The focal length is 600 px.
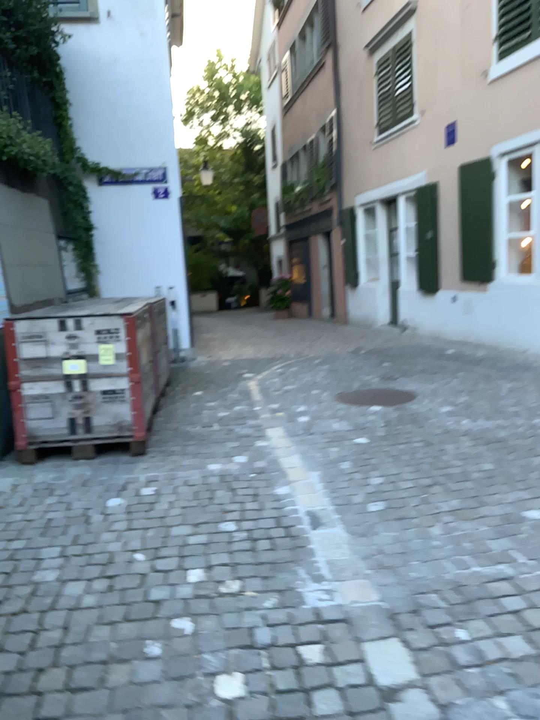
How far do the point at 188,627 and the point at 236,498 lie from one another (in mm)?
1114

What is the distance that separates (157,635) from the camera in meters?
2.05

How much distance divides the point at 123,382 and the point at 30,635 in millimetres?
1999

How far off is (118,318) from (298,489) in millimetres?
1619

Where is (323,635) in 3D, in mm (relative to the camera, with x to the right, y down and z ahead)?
(182, 945, 2002)

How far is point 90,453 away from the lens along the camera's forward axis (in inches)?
159

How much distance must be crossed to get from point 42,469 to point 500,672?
2901 mm

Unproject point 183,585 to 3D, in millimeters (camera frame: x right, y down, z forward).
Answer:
(-336, 910, 2348)

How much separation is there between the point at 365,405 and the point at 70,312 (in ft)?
7.77

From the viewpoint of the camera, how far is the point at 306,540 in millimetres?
2684

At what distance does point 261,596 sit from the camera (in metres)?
2.25

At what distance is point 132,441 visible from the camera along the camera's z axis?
4.02 m

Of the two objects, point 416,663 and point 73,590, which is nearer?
point 416,663

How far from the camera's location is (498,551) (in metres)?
2.46

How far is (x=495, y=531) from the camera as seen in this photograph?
2619 mm

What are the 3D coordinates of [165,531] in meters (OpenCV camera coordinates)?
(-0.48, 0.84, 2.81)

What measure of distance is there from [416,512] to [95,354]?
2.22 meters

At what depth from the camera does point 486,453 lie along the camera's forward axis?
3516 mm

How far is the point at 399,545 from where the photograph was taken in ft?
8.46
